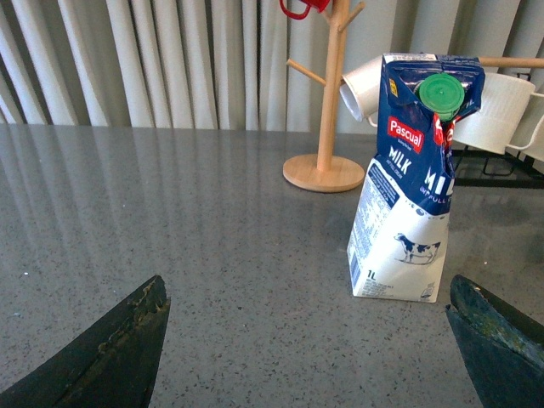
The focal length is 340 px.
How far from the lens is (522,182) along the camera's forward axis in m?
0.529

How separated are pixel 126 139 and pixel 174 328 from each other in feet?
1.637

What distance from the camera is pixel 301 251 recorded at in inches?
14.52

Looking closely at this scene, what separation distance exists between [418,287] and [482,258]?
13.2cm

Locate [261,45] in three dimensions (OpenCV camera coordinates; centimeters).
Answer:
(-2.0, -31.5, 64.9)

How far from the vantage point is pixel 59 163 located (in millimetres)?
550

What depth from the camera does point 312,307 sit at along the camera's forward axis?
298 mm

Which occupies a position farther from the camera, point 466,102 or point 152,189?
point 152,189

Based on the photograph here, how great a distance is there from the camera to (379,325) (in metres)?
0.282

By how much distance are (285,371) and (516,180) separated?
1.642ft

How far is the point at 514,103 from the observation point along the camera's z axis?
44.4cm

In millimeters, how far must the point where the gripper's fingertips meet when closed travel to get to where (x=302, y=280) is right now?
231

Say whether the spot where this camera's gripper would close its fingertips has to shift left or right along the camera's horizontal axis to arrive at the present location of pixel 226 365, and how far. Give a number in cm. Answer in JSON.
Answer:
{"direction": "left", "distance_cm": 4.2}

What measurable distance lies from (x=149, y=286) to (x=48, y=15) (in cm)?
77.3

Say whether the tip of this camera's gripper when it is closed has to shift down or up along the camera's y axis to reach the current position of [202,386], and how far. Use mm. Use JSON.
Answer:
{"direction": "down", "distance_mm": 99}

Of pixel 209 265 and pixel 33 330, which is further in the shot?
pixel 209 265

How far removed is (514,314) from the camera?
7.9cm

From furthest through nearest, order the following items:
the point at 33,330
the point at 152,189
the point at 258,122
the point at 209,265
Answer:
1. the point at 258,122
2. the point at 152,189
3. the point at 209,265
4. the point at 33,330

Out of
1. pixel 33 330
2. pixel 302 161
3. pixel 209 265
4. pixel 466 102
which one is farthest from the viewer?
pixel 302 161

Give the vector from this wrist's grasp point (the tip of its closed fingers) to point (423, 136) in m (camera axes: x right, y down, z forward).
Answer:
(0.095, -0.071, 0.130)

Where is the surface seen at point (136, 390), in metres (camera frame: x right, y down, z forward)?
(-0.033, 0.044, 0.082)

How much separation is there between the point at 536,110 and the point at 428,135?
1.149 feet

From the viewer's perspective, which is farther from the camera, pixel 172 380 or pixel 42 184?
pixel 42 184

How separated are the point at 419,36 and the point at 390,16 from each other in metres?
0.080

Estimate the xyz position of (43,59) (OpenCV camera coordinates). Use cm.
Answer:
(-44.7, -29.3, 65.8)

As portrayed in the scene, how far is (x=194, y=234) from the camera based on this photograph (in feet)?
1.275

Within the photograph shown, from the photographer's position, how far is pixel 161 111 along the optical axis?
28.27 inches
